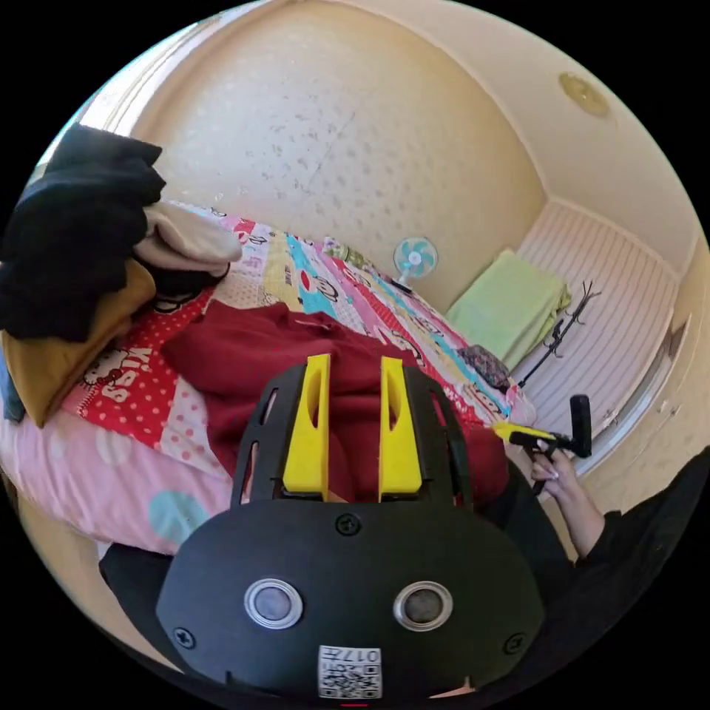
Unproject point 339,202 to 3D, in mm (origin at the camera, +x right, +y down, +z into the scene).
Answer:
(-160, -1321, 1425)

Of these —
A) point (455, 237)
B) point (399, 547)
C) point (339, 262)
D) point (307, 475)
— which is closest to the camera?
point (399, 547)

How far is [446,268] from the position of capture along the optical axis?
2.209 m

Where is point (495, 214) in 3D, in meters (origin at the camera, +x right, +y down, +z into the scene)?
(1.700, -1.833, 1.868)

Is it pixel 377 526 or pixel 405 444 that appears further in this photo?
pixel 405 444

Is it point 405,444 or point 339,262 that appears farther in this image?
point 339,262

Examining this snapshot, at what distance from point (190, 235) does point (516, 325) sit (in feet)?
9.058

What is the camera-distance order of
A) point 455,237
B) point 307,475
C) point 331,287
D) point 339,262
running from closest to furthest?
point 307,475 < point 331,287 < point 339,262 < point 455,237

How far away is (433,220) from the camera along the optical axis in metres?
1.767

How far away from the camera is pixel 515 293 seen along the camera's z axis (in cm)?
204.5

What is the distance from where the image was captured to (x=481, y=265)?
7.720 feet

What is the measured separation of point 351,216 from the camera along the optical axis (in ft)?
5.041

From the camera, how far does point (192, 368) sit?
212mm

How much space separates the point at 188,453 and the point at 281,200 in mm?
1794

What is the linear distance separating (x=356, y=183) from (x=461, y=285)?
6.032 feet

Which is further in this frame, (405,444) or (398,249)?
(398,249)

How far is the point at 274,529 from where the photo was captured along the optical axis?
43mm

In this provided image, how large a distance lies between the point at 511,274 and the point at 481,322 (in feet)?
2.660

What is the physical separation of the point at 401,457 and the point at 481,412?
0.680 meters

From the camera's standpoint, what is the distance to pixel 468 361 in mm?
1036

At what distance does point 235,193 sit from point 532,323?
314.9cm

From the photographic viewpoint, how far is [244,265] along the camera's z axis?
0.600 m

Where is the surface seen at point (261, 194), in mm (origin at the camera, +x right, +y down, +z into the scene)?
(-735, -1273, 1172)
